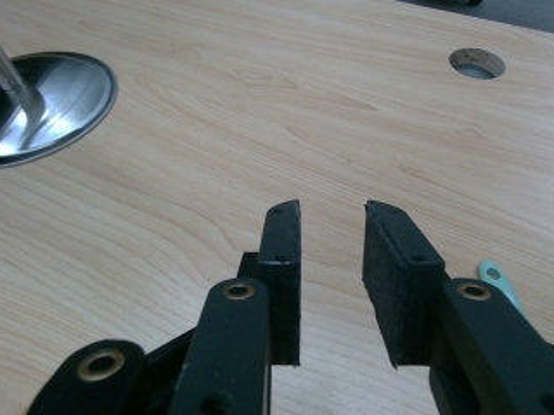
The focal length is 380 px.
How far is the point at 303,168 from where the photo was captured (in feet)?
0.869

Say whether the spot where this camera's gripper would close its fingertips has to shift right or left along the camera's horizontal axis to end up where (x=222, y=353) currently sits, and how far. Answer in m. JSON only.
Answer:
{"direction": "left", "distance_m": 0.024}

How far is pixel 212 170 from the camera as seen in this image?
26.8 cm

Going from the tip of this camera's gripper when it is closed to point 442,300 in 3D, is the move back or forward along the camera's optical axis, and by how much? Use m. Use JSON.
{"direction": "back", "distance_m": 0.042}

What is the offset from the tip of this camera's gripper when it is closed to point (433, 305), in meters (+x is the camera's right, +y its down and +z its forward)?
(0.016, 0.011, -0.038)

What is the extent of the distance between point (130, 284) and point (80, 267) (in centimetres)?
3.5

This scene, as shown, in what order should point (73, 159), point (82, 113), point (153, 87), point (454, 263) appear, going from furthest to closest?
point (153, 87) > point (82, 113) > point (73, 159) > point (454, 263)

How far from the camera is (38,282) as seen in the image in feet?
0.731

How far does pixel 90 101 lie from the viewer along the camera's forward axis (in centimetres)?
31.3

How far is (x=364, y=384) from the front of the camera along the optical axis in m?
0.179

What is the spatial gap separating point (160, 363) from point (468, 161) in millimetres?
258

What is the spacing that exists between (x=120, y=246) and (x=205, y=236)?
0.051 metres

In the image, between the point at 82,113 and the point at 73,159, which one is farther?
the point at 82,113

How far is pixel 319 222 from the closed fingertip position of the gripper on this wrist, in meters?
0.126

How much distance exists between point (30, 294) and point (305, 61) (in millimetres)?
276

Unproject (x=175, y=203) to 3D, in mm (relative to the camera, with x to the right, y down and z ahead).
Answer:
(-66, -3, 252)

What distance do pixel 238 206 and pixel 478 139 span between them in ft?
0.611

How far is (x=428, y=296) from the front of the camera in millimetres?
74

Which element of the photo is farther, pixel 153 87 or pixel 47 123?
pixel 153 87

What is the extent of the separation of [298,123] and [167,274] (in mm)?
150

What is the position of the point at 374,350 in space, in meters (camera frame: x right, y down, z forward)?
(0.050, 0.073, 0.188)

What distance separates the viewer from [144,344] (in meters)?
0.197

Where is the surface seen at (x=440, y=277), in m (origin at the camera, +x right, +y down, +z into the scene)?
(0.033, 0.014, 0.073)

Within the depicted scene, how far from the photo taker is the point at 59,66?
1.123ft

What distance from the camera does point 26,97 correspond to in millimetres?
312

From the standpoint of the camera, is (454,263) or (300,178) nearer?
(454,263)

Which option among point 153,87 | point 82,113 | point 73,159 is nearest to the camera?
point 73,159
